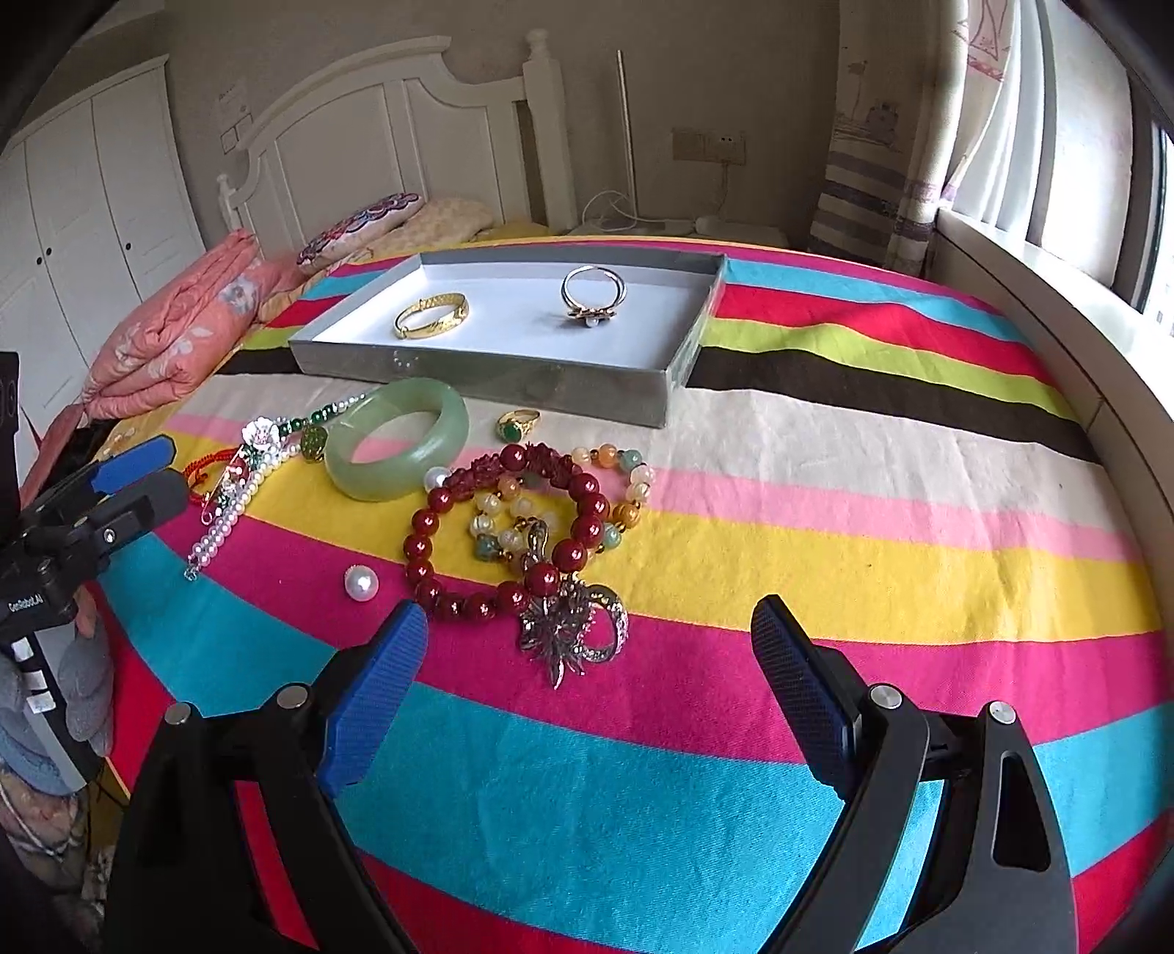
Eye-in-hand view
If your eyes travel down the frame, which of the green stone @ [315, 435] or the pearl @ [360, 581] is the final one they meet?
The pearl

Between the silver pendant @ [556, 624] and the green stone @ [315, 435], which would max() with key set to pixel x return, the green stone @ [315, 435] or the silver pendant @ [556, 624]?
The silver pendant

Does a band rising from the image's bottom edge touch the pearl @ [360, 581] before it touches the green stone @ [315, 435]?
Yes

Suppose a laser rangefinder on the camera measures both. Which reflection returns sooner, the silver pendant @ [556, 624] or the green stone @ [315, 435]?
The silver pendant

If a finger tracing straight across the picture must touch the pearl @ [360, 581] before the silver pendant @ [556, 624], does it start from the left or right?
Left

Does the pearl @ [360, 581] miss out on being the less distant of it and the green stone @ [315, 435] from the lens?
No

